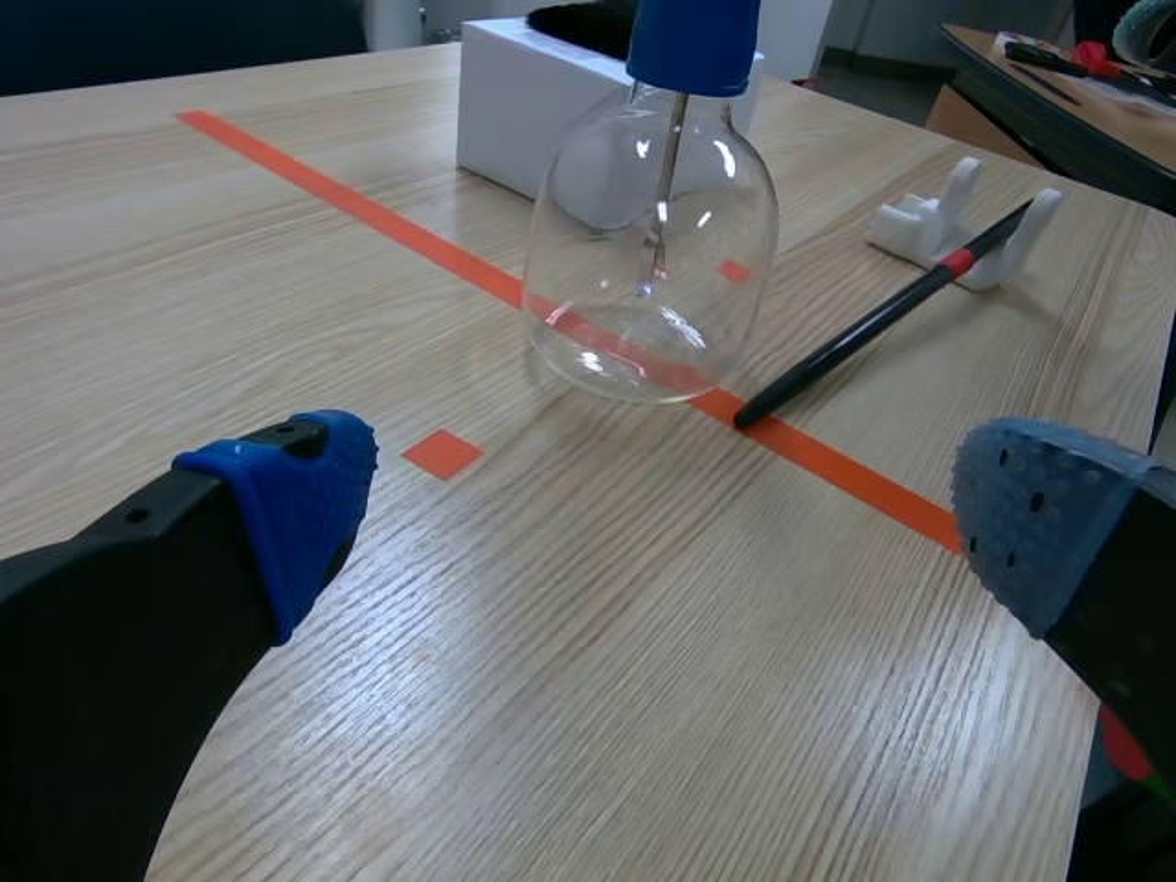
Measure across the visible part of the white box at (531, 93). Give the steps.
Physical size ≈ 8.2 cm
Opposite edges: (494, 180), (555, 40)
Apparent size = √((555 − 494)² + (180 − 40)²) = 153 px
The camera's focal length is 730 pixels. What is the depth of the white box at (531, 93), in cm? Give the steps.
Depth = focal length × physical size / apparent size = 730 × 8.2 / 153 = 39.1 cm
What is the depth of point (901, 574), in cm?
23.6
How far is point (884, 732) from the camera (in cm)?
19.2
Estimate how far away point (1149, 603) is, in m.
0.077
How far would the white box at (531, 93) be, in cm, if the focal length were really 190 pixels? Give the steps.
Depth = focal length × physical size / apparent size = 190 × 8.2 / 153 = 10.2 cm
